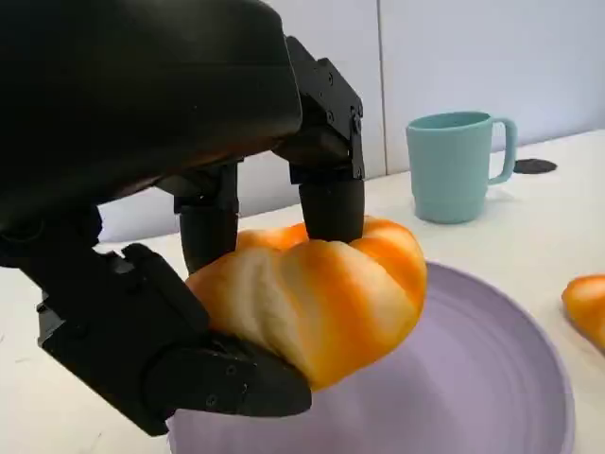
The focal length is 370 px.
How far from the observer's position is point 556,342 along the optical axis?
0.731ft

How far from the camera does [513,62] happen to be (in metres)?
0.482

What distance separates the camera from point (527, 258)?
30.3 centimetres

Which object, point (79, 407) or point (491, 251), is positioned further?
point (491, 251)

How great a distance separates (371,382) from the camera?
0.710ft

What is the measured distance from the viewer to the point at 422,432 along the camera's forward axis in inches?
7.26

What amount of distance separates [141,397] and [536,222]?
1.222 ft

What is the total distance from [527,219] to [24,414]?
0.434 meters

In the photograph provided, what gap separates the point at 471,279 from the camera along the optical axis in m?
0.245

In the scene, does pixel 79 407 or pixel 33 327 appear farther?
pixel 33 327

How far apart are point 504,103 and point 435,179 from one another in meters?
0.255

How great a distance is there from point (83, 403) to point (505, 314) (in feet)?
0.887

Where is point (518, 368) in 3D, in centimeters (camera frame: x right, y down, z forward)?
(11.2, 7.5, 19.6)

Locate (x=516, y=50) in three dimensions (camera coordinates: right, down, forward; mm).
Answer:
(270, -230, 475)

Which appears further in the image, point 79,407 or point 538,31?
point 538,31

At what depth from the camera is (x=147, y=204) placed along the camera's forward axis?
456 millimetres

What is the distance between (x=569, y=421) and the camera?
15.3cm
